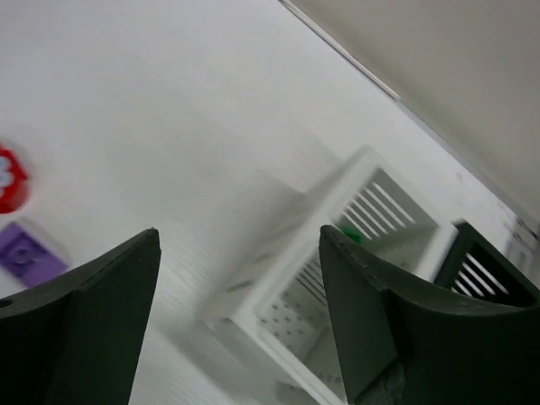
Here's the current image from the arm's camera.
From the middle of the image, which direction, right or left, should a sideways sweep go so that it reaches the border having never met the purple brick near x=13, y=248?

Right

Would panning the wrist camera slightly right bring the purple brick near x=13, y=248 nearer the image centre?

No

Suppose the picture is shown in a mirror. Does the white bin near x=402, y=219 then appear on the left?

Yes

